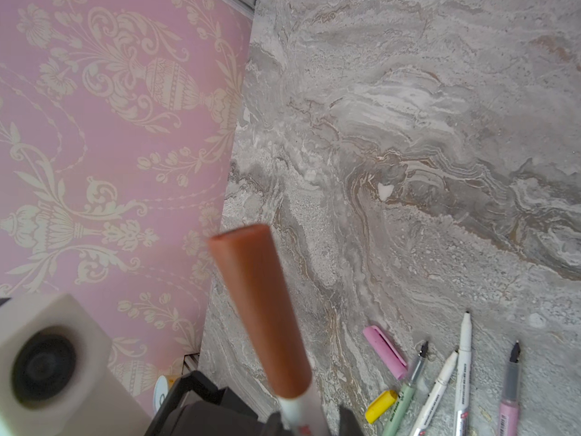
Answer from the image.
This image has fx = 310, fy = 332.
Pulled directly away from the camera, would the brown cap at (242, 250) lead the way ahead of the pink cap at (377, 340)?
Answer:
no
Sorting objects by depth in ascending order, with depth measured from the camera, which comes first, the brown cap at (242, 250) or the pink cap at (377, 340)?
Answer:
the brown cap
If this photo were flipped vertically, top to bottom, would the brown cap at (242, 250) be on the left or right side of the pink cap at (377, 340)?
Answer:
left
